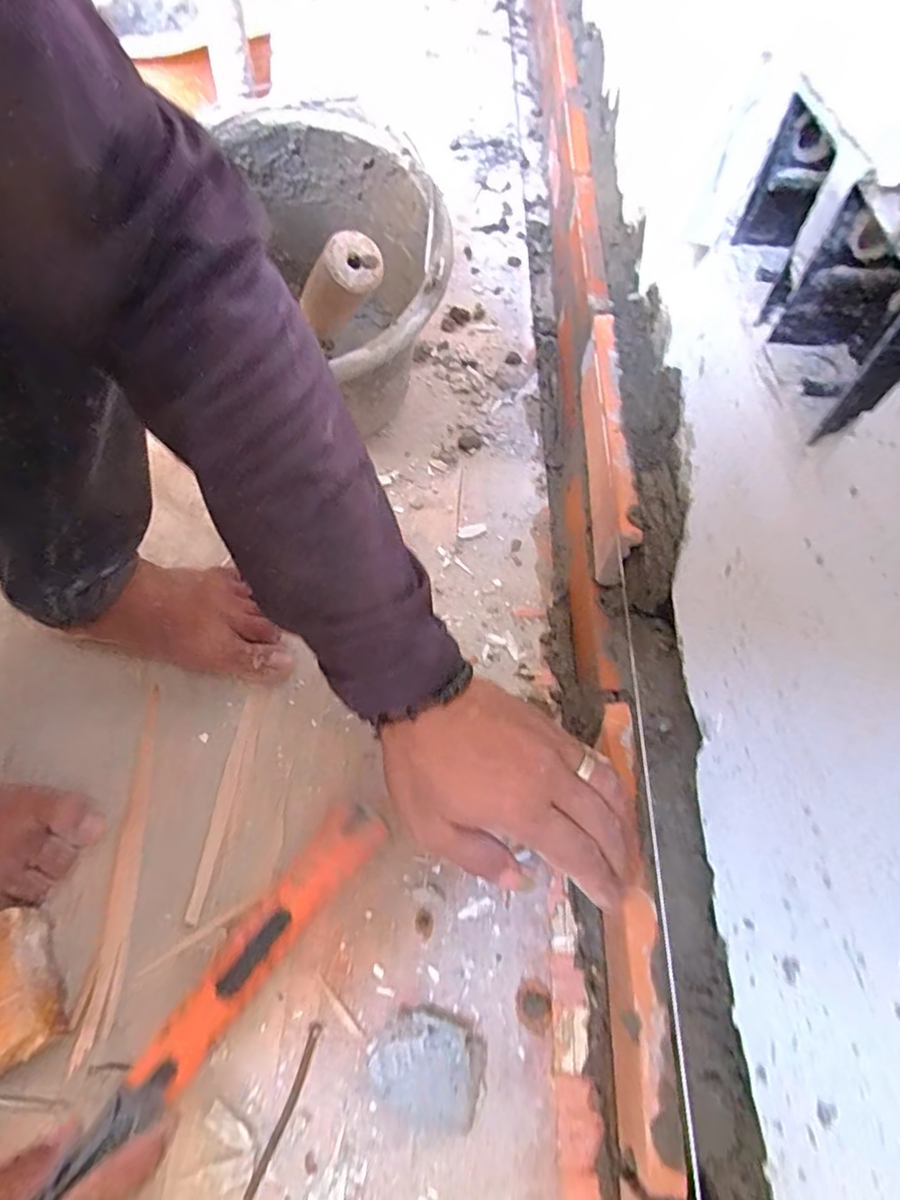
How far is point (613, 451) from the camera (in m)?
0.413
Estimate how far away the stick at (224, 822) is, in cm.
38.6
